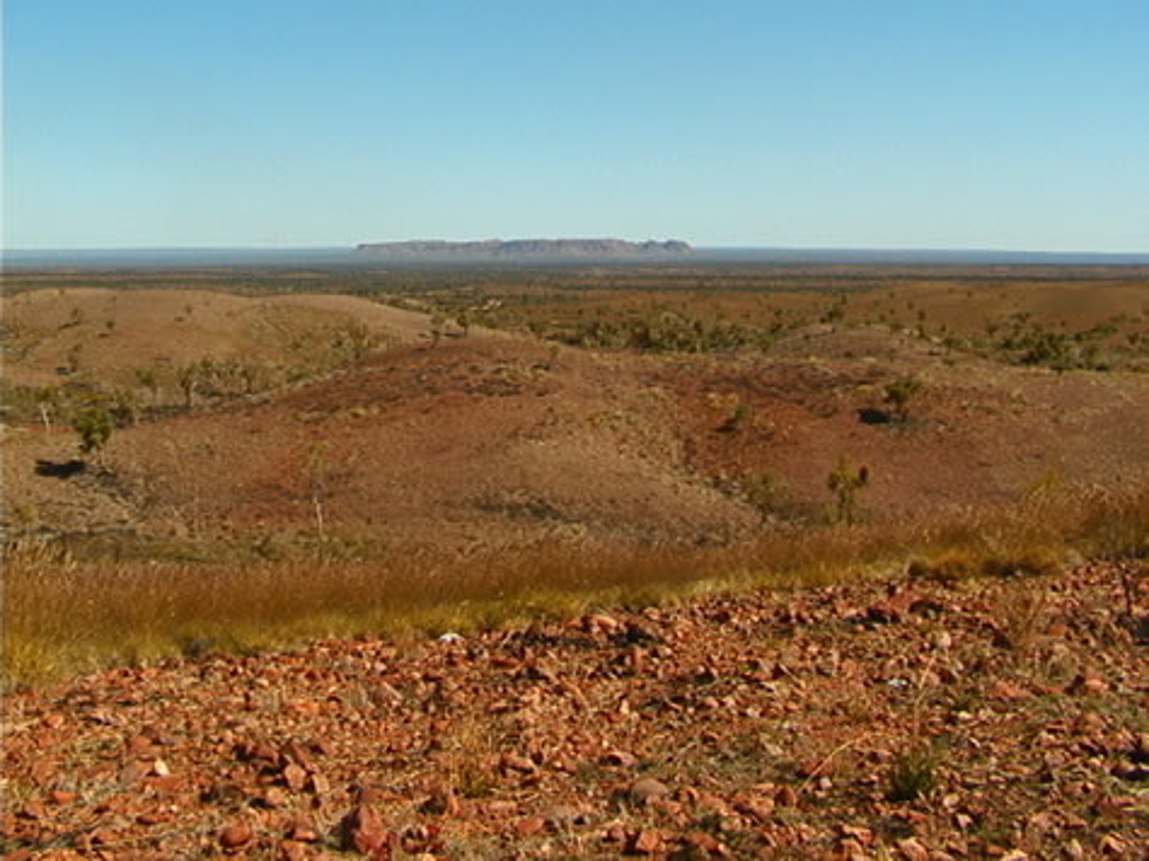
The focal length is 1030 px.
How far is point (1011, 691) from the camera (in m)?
5.01
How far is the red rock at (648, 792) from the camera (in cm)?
400.4
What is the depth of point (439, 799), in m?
3.90
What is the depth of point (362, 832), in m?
3.61
